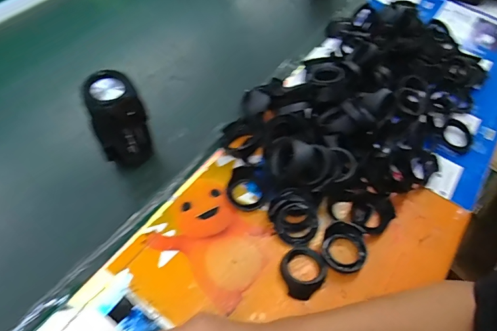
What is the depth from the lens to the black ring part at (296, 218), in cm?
51.0
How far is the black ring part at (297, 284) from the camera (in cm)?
48.3
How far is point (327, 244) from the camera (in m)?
0.490
